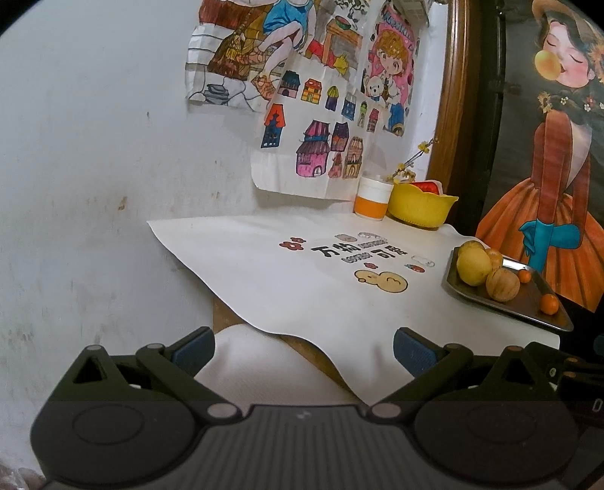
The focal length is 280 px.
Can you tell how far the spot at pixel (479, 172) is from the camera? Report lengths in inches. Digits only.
32.6
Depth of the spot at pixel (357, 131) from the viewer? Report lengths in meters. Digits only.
0.571
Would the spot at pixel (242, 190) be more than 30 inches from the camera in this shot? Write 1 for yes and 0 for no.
0
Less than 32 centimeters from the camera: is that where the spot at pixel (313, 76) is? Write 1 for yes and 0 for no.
0
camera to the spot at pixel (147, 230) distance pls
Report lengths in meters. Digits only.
0.345
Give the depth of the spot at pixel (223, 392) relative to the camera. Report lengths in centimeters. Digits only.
14.2
